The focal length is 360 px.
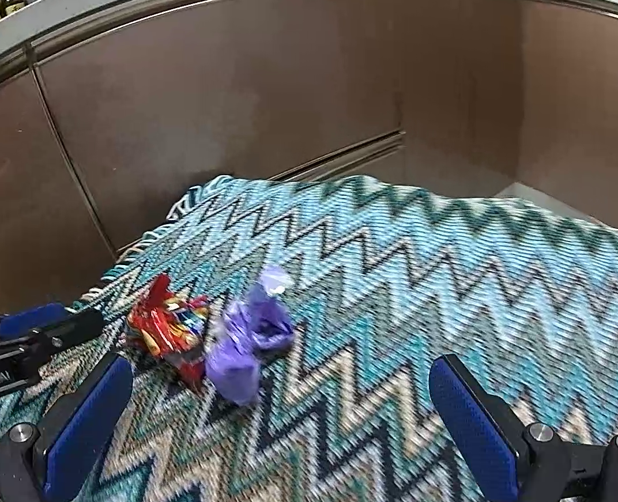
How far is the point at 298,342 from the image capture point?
250 millimetres

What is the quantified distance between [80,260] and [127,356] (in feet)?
0.92

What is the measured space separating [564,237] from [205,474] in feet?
1.18

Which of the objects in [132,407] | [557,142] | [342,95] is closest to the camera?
[132,407]

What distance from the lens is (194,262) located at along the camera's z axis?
34.2cm

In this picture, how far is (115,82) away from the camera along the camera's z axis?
14.56 inches

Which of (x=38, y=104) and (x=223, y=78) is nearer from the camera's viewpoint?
(x=38, y=104)

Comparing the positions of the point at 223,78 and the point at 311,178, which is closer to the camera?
the point at 223,78

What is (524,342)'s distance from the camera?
213mm

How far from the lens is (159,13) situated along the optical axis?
13.94 inches

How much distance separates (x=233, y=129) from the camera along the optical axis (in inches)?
19.49

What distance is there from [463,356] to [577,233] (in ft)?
0.65

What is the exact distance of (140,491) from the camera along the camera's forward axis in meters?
0.17

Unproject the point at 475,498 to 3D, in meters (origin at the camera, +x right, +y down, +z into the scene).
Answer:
(0.093, 0.131, 0.141)

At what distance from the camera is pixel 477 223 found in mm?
319

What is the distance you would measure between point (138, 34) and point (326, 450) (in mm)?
486

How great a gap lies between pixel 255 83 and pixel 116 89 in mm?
201

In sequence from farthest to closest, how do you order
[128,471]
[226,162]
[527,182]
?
[527,182] → [226,162] → [128,471]

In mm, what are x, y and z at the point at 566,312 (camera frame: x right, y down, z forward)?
(203, 47, 221)

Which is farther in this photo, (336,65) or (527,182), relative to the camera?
(527,182)

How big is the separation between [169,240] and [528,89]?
107.7cm

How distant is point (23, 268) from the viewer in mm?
398

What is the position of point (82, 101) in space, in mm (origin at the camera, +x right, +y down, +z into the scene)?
(-285, -194, 357)
